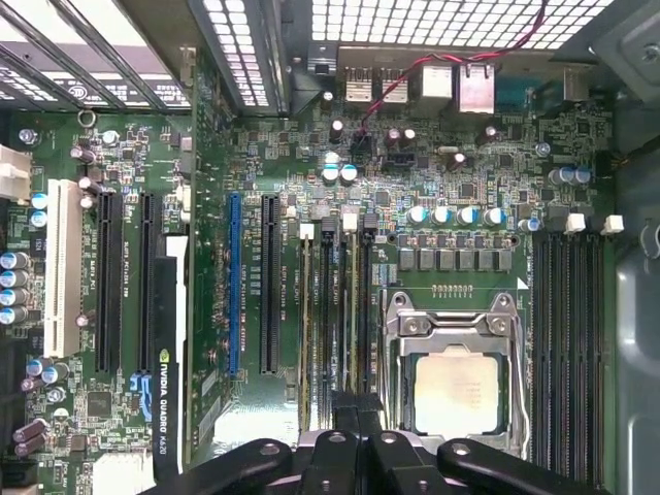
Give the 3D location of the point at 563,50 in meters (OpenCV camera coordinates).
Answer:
(0.106, -0.092, 0.182)

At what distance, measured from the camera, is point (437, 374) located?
0.681 ft

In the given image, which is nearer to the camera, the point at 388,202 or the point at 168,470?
the point at 168,470

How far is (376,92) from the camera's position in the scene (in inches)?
8.03

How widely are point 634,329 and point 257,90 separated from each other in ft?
0.743

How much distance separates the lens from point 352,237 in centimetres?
20.9

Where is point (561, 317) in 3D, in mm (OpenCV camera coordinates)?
(124, 34, 215)

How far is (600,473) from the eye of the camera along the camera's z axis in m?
0.214

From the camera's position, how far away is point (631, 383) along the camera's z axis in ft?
0.695

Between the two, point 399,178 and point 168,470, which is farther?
point 399,178

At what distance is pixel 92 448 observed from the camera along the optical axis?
206 millimetres

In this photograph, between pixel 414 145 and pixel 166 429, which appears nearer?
pixel 166 429

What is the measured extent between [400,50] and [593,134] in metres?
0.123

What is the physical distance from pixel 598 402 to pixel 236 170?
227 mm

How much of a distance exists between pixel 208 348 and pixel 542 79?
20.6 centimetres

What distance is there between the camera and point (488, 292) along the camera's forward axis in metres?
0.217

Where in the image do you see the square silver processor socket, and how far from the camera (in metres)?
(454,387), 0.207 metres

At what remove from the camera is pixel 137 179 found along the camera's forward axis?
0.210 m
